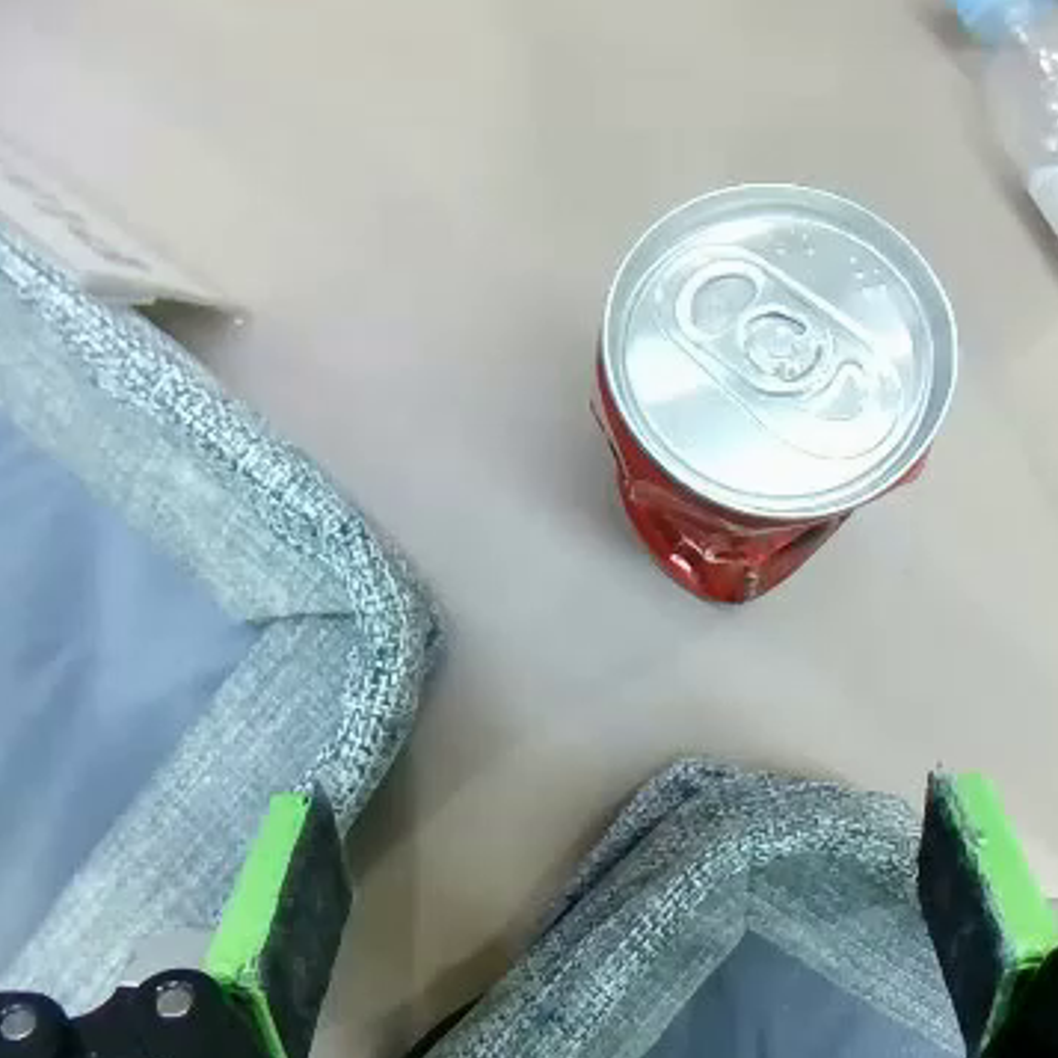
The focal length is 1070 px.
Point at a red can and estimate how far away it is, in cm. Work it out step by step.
Pixel: (774, 371)
Edges: (650, 232), (863, 502)
Size in pixels = sqrt((863 - 650)**2 + (502 - 232)**2) = 344 px
Real size ~ 5.1 cm
Distance from the camera = focal length * real size / size in pixels = 1070 * 5.1 / 344 = 15.9 cm
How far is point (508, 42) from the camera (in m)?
0.280
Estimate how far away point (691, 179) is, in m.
0.282
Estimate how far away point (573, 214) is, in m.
0.276
